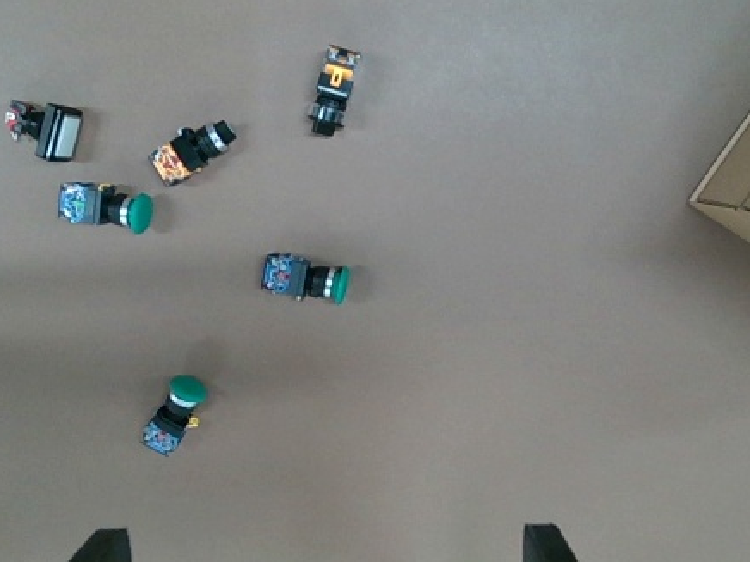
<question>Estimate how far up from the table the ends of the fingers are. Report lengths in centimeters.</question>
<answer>49.3 cm</answer>
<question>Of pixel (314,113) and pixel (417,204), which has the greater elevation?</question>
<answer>Pixel (314,113)</answer>
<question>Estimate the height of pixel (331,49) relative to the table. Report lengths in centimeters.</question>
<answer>2.5 cm</answer>
